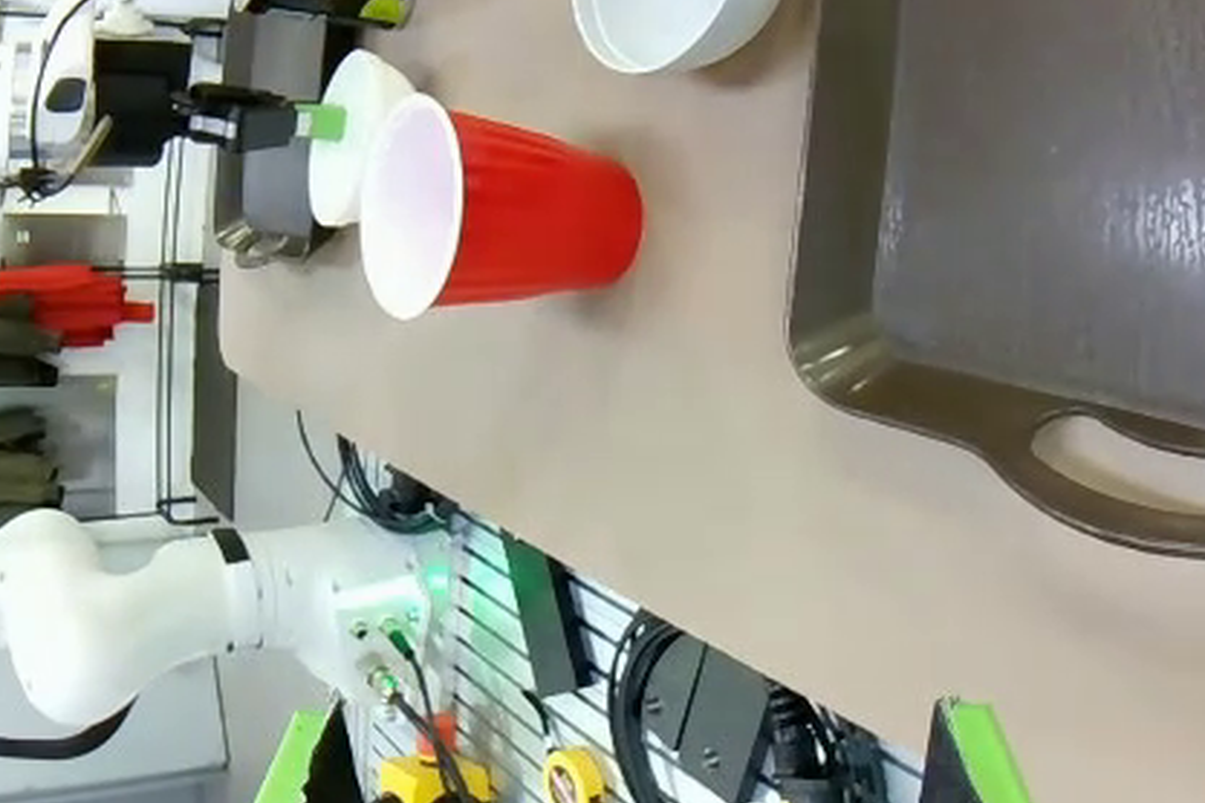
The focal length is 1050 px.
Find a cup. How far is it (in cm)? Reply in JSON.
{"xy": [481, 209], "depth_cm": 41.4}
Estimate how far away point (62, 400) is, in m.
3.466
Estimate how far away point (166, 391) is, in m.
3.679
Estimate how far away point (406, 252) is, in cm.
46.0
